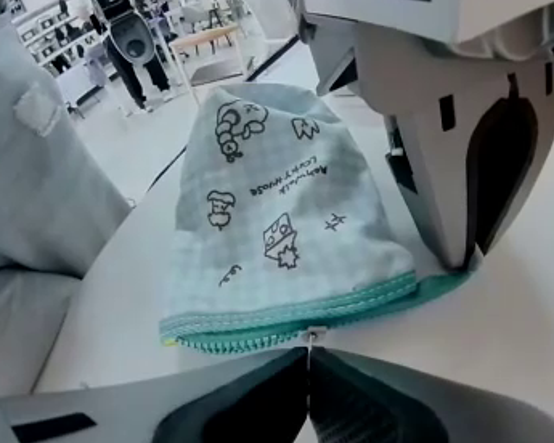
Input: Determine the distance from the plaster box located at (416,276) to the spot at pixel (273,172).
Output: Not in view.
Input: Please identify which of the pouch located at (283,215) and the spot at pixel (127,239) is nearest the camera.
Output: The pouch located at (283,215).
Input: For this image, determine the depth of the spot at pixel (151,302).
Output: Roughly 15.9 cm.
